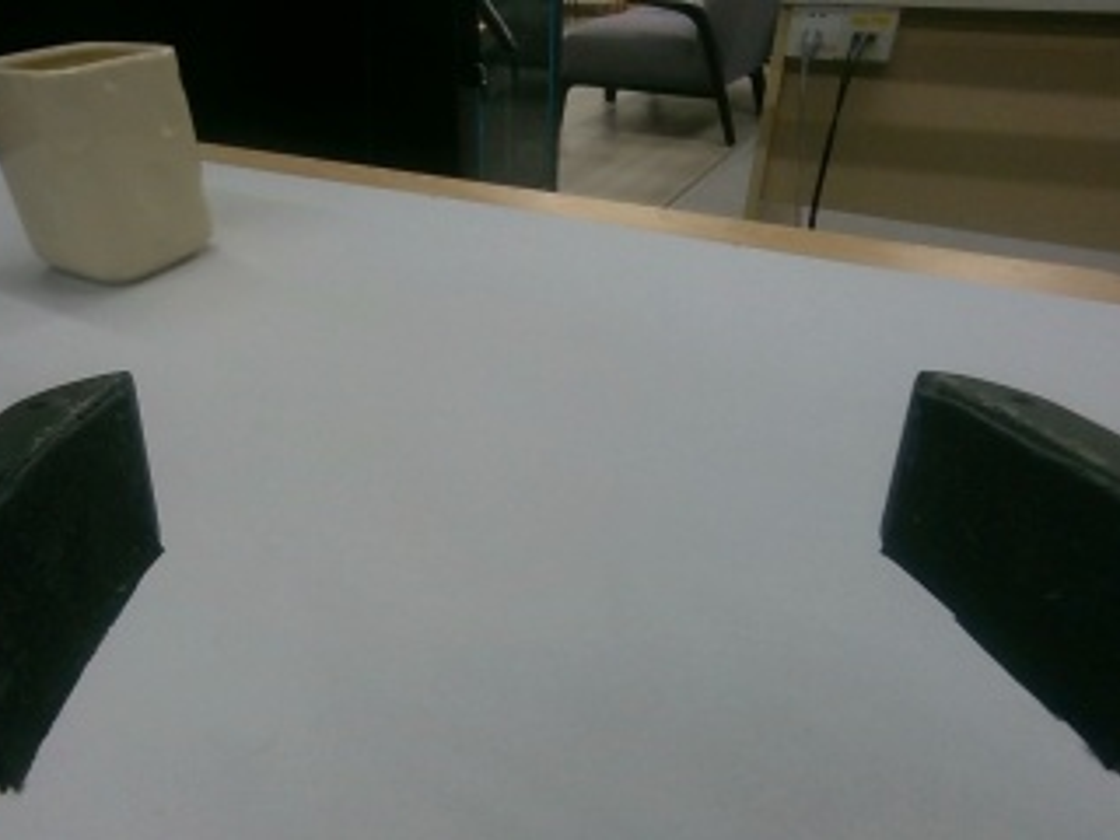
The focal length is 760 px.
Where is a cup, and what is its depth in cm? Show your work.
Position in the image: (85, 117)
Edges: (8, 182), (195, 136)
Apparent size = √((195 − 8)² + (182 − 136)²) = 193 px
Physical size ≈ 9.8 cm
Depth = focal length × physical size ÷ apparent size = 760 × 9.8 ÷ 193 = 38.6 cm
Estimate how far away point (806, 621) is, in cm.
20.3
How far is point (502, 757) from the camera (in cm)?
17.5
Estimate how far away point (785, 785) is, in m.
0.165
